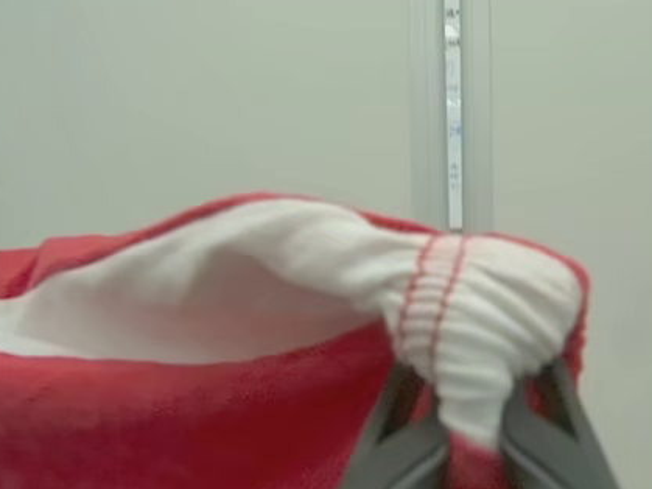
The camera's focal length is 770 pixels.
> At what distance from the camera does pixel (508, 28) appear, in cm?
76.9 cm
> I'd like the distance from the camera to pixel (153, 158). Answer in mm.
879 mm
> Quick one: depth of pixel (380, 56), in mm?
802 mm
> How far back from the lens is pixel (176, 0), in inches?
34.4 in
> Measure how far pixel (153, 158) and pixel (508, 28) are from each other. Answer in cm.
40.7 cm
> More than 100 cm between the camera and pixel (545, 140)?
No
